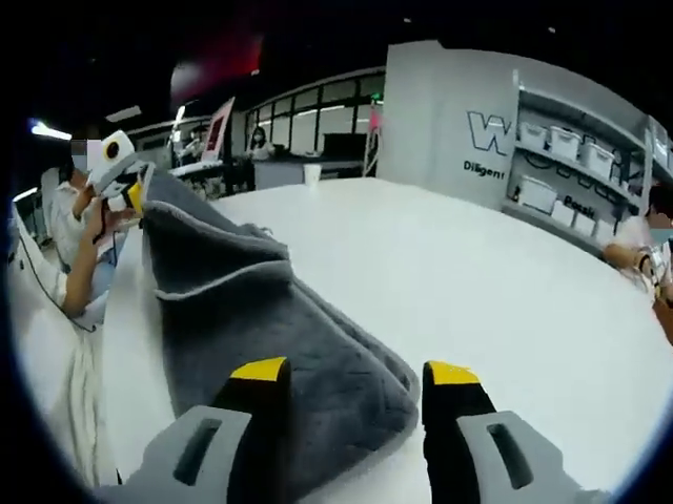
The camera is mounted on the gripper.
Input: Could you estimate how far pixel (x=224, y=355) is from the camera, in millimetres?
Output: It's roughly 152 millimetres from the lens.
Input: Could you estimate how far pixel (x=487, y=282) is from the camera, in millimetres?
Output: It's roughly 295 millimetres from the lens.
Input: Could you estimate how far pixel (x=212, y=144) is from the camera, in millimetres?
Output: It's roughly 654 millimetres from the lens.
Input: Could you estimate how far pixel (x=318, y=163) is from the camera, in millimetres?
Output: It's roughly 2280 millimetres from the lens.
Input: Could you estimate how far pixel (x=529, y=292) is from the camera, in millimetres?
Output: It's roughly 274 millimetres from the lens.
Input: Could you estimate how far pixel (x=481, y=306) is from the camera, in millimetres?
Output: It's roughly 246 millimetres from the lens.
